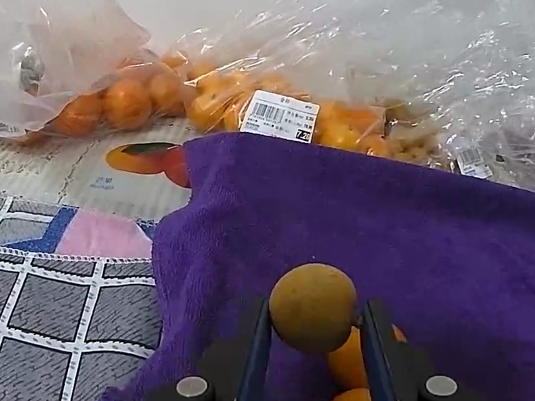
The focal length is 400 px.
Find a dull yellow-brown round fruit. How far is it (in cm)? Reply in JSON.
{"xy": [313, 306], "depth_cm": 10.6}
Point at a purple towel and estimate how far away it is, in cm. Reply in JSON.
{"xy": [418, 240], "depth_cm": 25.5}
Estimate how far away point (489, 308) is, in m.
0.22
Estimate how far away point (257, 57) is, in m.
0.29
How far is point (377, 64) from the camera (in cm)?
30.1
